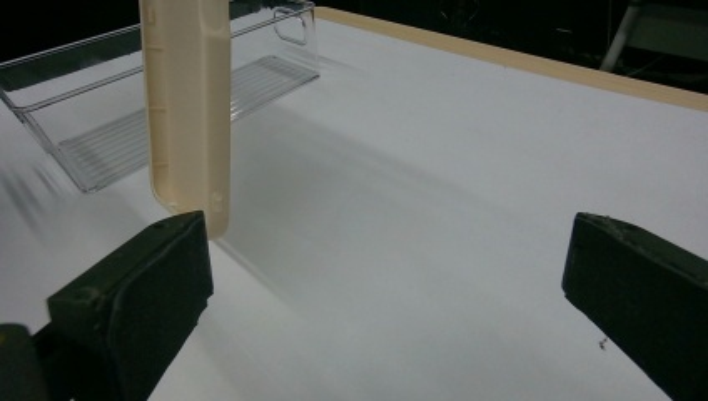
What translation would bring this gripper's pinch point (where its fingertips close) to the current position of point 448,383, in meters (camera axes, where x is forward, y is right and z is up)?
(0.052, 0.034, -0.077)

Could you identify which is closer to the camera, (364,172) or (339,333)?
(339,333)

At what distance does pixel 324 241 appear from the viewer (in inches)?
9.02

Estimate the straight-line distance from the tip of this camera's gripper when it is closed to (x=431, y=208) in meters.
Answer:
0.139

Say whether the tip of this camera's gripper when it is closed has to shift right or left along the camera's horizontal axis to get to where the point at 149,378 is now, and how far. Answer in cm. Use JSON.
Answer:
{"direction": "left", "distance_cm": 4.5}

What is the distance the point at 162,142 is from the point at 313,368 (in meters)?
0.143

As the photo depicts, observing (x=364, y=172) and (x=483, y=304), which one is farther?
(x=364, y=172)

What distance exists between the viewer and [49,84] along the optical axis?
0.299 metres

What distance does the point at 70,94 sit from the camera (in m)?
0.237

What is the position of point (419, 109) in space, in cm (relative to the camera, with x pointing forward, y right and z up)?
(33.7, 6.2, 8.4)

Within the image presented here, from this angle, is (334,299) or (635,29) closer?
(334,299)

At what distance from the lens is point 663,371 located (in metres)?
0.068

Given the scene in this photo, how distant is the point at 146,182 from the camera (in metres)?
0.281

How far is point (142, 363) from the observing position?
0.062m

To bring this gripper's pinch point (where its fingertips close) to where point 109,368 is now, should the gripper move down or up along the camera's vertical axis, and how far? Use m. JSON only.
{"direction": "down", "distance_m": 0.019}

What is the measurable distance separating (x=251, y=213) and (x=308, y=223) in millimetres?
42

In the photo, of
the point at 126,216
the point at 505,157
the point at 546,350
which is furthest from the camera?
the point at 505,157

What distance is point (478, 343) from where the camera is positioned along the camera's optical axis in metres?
0.177

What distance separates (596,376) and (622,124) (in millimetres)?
229

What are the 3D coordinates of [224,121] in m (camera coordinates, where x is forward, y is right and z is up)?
(0.152, -0.054, 0.033)

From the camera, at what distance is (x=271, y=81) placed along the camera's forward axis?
393mm

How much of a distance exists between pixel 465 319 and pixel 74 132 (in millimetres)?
374

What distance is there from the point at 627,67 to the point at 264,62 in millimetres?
1670

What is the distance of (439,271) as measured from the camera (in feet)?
0.682

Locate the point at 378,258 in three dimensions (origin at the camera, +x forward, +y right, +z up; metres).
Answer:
(0.217, 0.015, -0.035)

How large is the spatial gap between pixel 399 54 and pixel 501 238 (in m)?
0.290

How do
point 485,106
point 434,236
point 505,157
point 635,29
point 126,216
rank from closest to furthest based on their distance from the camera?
1. point 434,236
2. point 126,216
3. point 505,157
4. point 485,106
5. point 635,29
